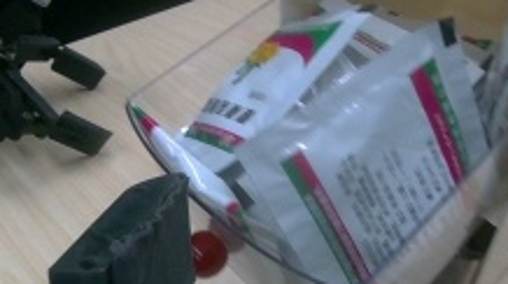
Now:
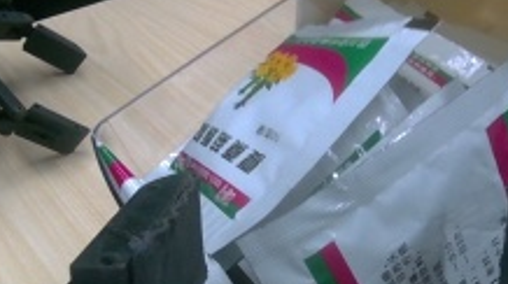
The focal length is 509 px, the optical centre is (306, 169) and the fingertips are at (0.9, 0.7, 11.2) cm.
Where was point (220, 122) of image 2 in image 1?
[222, 94]
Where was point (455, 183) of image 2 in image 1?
[389, 113]
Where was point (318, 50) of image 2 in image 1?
[293, 35]
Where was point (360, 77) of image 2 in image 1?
[323, 50]
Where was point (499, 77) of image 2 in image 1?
[417, 38]
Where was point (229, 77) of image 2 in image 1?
[227, 67]
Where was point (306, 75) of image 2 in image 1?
[285, 54]
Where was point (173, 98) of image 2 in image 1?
[184, 82]
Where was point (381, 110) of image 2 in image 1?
[340, 74]
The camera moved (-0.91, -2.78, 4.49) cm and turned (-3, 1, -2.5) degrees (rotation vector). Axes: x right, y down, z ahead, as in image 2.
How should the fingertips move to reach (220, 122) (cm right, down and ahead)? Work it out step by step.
In image 1: (222, 94)
Lens distortion: small
With the camera's turn undone = (222, 94) rotated by (3, -1, 2.5) degrees = (216, 62)
Disparity in y = 62 - 122 = -60 px
Pixels from centre = 62 - 169 = -107 px
Depth = (focal length * move down - pixels from centre * move ahead) / disparity = (509 * (-2.78) - (-107) * 4.49) / (-60) = (-1415.02 - (-480.43)) / (-60) = -934.59 / (-60) = 15.6 cm
Right of the camera = (x - centre x) * depth / focal length = (220 - 306) * 15.6 / 509 = -2.6 cm
Down from the camera = (y - centre y) * depth / focal length = (122 - 169) * 15.6 / 509 = -1.4 cm
From the fingertips = (right, down, depth) - fingertips = (-2.6, -1.4, 15.6) - (0.9, 0.7, 11.2) = (-3.5, -2.1, 4.4) cm
Between the fingers? no
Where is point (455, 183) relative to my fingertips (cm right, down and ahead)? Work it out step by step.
In image 1: (389, 113)
Lens distortion: small
With the camera's turn undone = (389, 113) rotated by (3, -1, 2.5) degrees = (383, 90)
Disparity in y = 90 - 183 = -93 px
Pixels from centre = 90 - 169 = -79 px
Depth = (focal length * move down - pixels from centre * move ahead) / disparity = (509 * (-2.78) - (-79) * 4.49) / (-93) = (-1415.02 - (-354.71)) / (-93) = -1060.31 / (-93) = 11.4 cm
Right of the camera = (x - centre x) * depth / focal length = (455 - 306) * 11.4 / 509 = 3.3 cm
Down from the camera = (y - centre y) * depth / focal length = (183 - 169) * 11.4 / 509 = 0.3 cm
From the fingertips = (right, down, depth) - fingertips = (3.3, 0.3, 11.4) - (0.9, 0.7, 11.2) = (2.4, -0.4, 0.2) cm
Between the fingers? maybe
